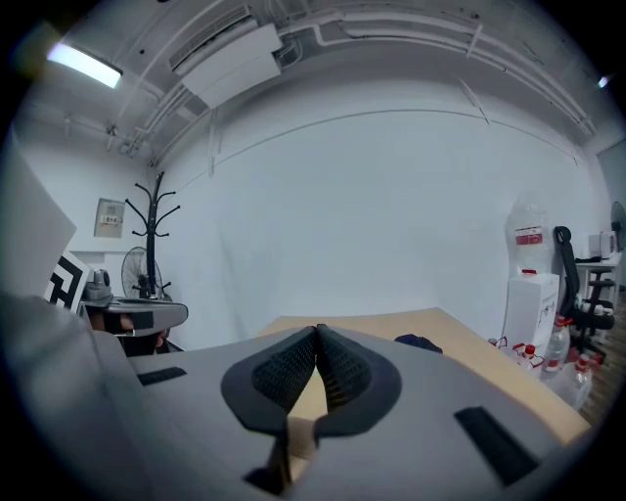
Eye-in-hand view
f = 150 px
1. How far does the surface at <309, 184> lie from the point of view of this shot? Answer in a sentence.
Seen from the camera, the surface at <309, 184> lies at a depth of 1.025 meters.
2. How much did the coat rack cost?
The photo can't tell its price.
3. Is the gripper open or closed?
The gripper is closed, with its fingertips together.
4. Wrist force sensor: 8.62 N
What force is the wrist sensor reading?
The wrist force sensor reads 8.62 N.
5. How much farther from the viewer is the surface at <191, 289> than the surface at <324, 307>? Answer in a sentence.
Relative to the camera, the surface at <191, 289> is deeper than the surface at <324, 307> by 0.399 meters.
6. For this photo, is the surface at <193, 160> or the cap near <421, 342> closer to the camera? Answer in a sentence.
In this photo, of the surface at <193, 160> and the cap near <421, 342>, the one closer to the camera is the cap near <421, 342>.
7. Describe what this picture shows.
A wide-angle view from a gripper shows a light wooden table against a white wall, with a coat rack and a fan on the left and plastic bottles and an office chair on the right.
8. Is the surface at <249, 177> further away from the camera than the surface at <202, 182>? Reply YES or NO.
NO
